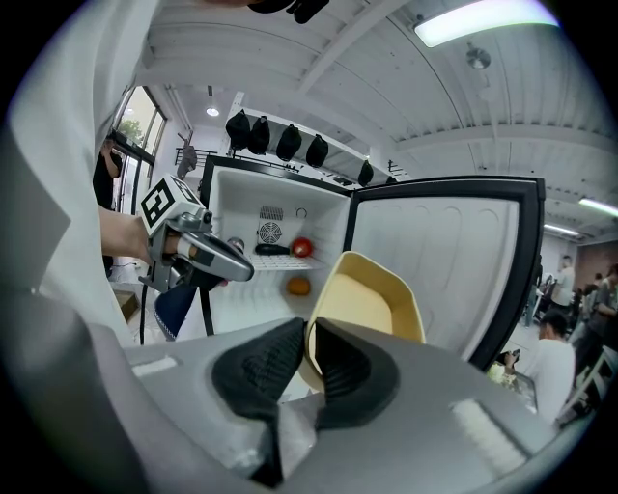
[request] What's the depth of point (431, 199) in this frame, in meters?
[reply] 0.207 m
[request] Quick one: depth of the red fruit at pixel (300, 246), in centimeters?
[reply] 56.2 cm
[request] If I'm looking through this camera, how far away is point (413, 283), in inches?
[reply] 9.1 in
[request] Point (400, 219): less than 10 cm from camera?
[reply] no
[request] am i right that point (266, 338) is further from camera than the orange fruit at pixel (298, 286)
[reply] no
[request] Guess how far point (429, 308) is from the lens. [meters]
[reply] 0.197 m
